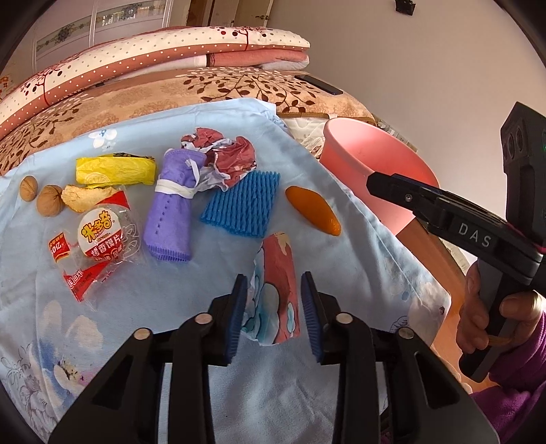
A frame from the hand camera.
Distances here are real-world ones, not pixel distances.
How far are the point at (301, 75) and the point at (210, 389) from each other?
76.7 cm
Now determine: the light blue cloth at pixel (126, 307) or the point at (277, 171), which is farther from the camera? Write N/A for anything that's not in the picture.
the point at (277, 171)
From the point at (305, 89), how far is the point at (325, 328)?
57.4 cm
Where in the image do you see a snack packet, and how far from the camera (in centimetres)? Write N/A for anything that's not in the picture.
(99, 239), 11.6 cm
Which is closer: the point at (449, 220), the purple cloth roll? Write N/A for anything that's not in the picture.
the point at (449, 220)
